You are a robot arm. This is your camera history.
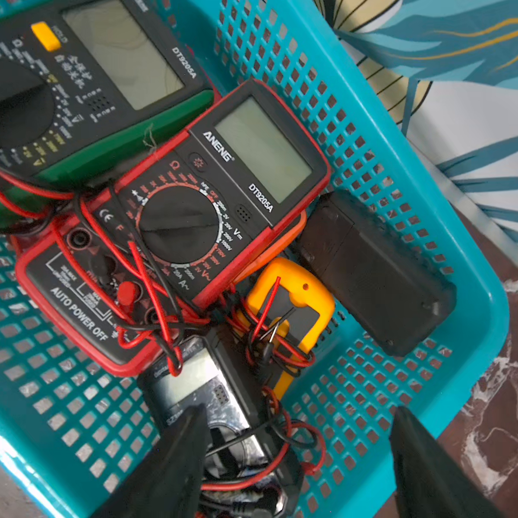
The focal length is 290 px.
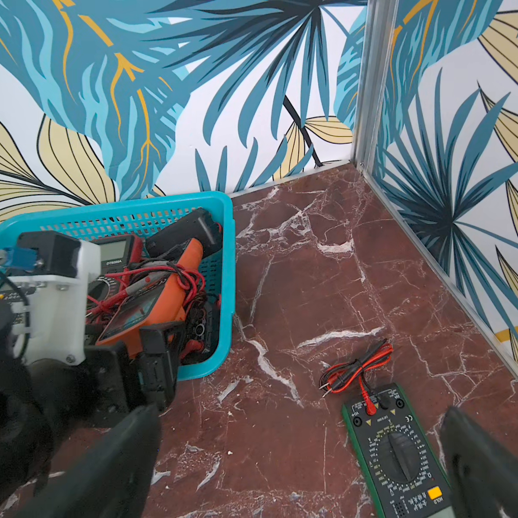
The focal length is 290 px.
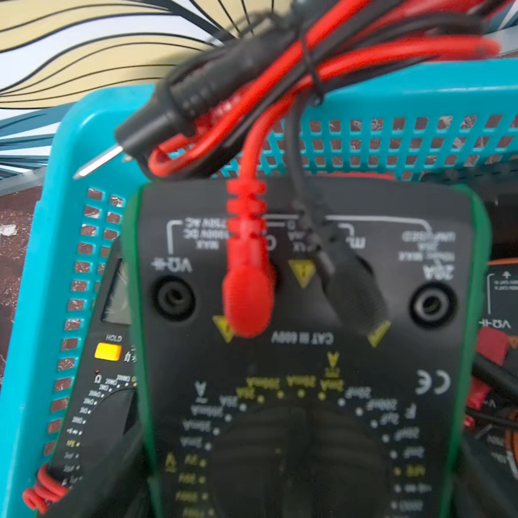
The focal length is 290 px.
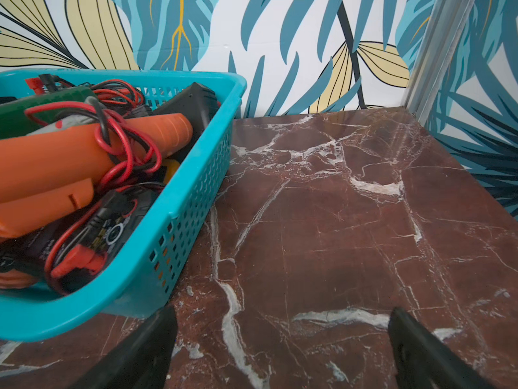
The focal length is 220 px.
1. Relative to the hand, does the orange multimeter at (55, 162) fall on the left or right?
Left.
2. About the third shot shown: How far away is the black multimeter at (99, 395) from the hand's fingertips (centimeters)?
11.3 centimetres.
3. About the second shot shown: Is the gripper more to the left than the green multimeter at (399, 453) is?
Yes.
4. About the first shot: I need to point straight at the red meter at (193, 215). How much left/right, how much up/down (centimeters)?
Left: 6.3 centimetres and up: 3.0 centimetres.
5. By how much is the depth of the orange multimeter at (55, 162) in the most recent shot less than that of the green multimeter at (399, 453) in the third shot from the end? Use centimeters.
19.8 centimetres.
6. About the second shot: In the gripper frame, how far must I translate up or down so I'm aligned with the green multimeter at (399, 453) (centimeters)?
Down: 23.4 centimetres.
